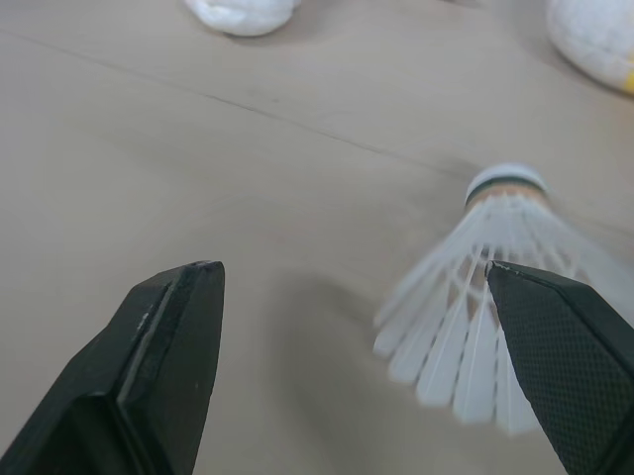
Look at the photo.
Is pixel 526,388 more than 0.12 meters from where the picture was taken?
1) Yes 2) No

2

what is distance of pixel 315,263 to the camera
1) 0.054 meters 2) 0.145 meters 3) 0.088 meters 4) 0.033 meters

2

Distance of pixel 515,338 from the lens?
1) 0.148 meters 2) 0.051 meters 3) 0.087 meters 4) 0.030 meters

3

Does pixel 591,230 appear closer to the camera than pixel 214,15 in this picture?
1) Yes 2) No

1

